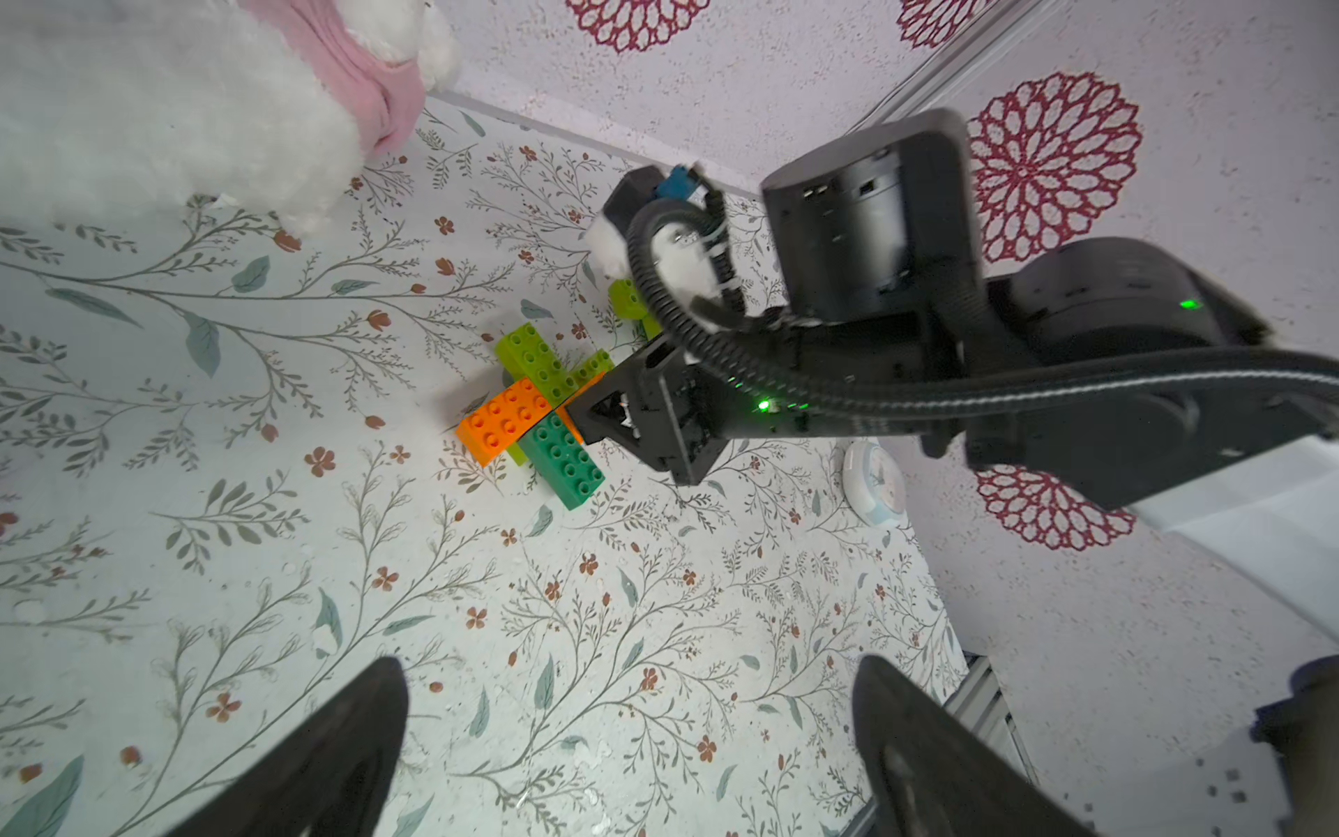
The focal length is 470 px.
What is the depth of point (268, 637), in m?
0.252
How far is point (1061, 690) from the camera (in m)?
0.626
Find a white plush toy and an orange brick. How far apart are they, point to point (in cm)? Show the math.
White plush toy: at (164, 100), depth ≈ 21.0 cm
Orange brick: at (504, 420), depth ≈ 33.4 cm
Difference across the image ≈ 18.1 cm
Depth difference = 33.4 − 21.0 = 12.4 cm
Distance = √(difference across the image² + depth difference²) = √(18.1² + 12.4²) = 21.9 cm
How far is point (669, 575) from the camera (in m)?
0.411
